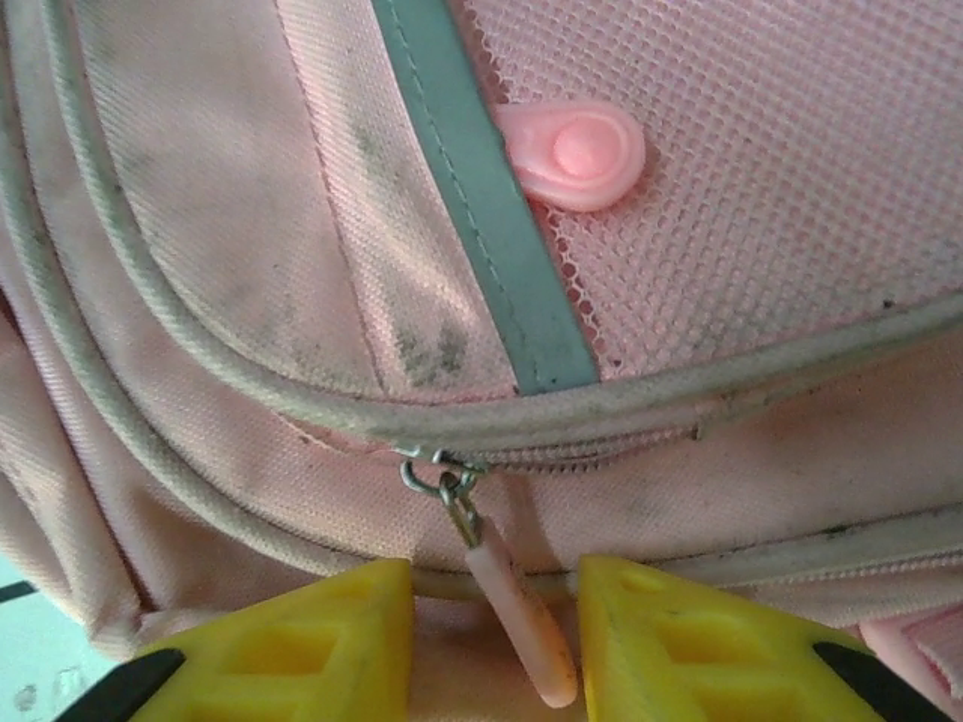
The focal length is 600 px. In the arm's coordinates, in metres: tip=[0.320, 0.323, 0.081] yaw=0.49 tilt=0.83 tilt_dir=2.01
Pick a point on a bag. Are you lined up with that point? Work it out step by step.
Bag: at (282, 271)
Where the gripper would land if it went straight down: (494, 586)
Gap right in the picture ≈ -0.035 m
Gap up in the picture ≈ 0.049 m
Picture right, in the arm's axes = (cos(yaw), sin(yaw)) = (cos(0.49), sin(0.49)) = (0.882, 0.471)
Picture up, in the arm's axes = (-sin(yaw), cos(yaw)) = (-0.471, 0.882)
Move = gap right × picture right + gap up × picture up = -0.035 × (0.882, 0.471) + 0.049 × (-0.471, 0.882) = (-0.054, 0.027) m
Goal = tip + move = (0.320, 0.323) + (-0.054, 0.027) = (0.266, 0.350) m
Length of the move = √((-0.054)² + 0.027²) = 0.060 m
Lined up (within 0.02 m)? 0.060 ≥ 0.02, so no
